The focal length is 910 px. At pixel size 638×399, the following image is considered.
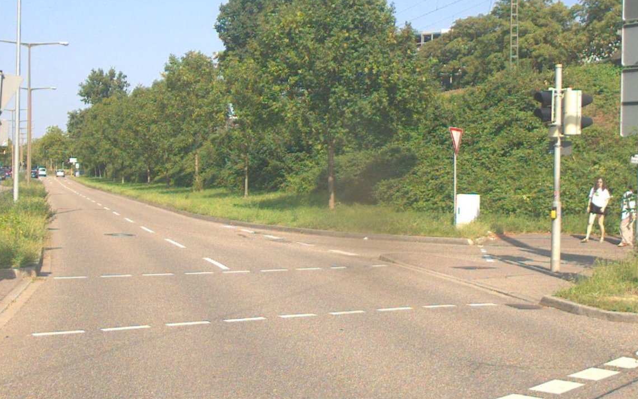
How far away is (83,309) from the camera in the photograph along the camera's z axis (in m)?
10.7

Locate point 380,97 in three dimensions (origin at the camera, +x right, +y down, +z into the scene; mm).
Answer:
(2084, -3295, 30913)

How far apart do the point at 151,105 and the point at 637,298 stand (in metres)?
52.3

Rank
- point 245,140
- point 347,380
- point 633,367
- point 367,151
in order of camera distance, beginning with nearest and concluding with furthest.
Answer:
point 347,380 < point 633,367 < point 367,151 < point 245,140

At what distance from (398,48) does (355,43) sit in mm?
1550

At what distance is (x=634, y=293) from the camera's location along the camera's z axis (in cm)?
1173

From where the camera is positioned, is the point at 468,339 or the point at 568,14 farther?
the point at 568,14

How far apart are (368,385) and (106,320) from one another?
4.19 meters

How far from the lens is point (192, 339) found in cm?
882

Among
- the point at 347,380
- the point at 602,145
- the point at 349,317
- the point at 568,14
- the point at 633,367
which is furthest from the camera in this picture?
the point at 568,14

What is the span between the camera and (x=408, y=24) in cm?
3247

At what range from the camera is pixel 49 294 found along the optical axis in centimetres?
1187

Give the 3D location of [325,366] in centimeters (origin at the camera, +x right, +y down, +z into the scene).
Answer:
(5, 134, 766)

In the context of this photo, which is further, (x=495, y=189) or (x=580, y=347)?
(x=495, y=189)

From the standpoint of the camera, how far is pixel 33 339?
8.66 metres

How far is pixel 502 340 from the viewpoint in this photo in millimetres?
9110

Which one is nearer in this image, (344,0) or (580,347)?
(580,347)

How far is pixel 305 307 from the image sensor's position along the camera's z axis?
11201mm

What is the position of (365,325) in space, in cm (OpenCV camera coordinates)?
(50, 131, 991)

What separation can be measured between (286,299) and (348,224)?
50.3 ft

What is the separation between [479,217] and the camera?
26859 mm

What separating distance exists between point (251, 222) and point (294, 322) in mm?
21520

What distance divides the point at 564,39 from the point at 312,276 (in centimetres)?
6895
